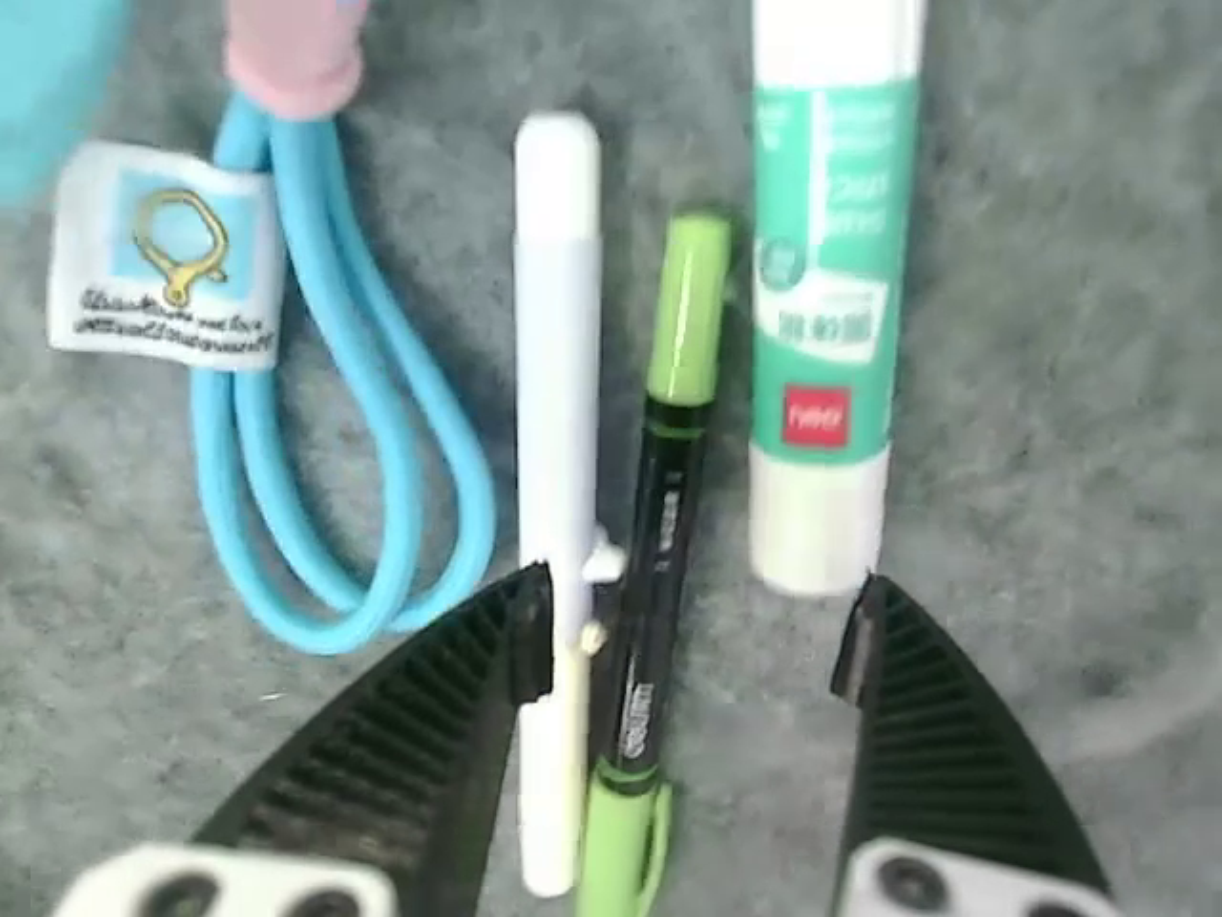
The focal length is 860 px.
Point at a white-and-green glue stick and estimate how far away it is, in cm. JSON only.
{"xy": [825, 287], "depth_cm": 11.0}
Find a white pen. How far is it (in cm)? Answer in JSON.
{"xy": [558, 478], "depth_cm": 13.0}
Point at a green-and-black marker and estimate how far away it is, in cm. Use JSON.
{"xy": [652, 574], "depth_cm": 13.6}
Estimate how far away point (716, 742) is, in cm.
16.2
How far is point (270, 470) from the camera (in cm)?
13.7
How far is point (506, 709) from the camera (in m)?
0.11
